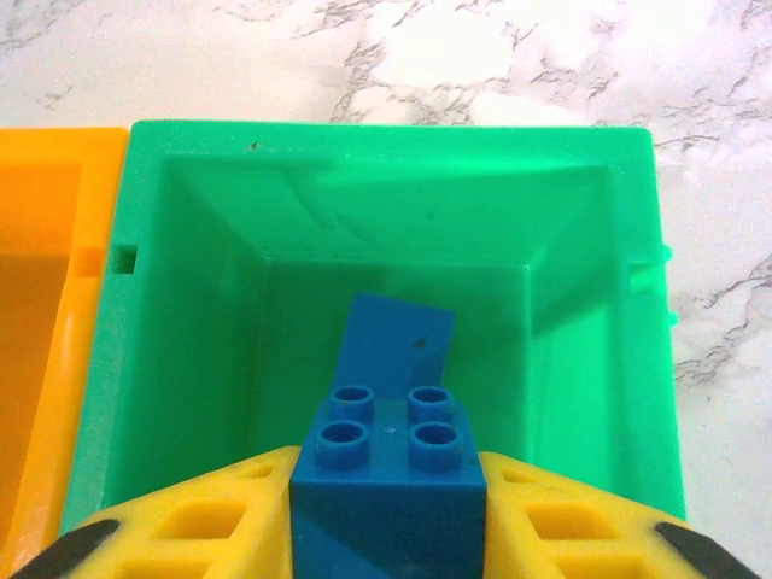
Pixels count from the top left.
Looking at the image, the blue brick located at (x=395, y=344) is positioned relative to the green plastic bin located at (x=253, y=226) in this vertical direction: down.
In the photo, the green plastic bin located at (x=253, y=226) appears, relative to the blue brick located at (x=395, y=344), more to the left.
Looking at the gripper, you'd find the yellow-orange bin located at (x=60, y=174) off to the left in this shot.
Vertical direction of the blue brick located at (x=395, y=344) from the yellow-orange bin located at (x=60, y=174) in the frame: down
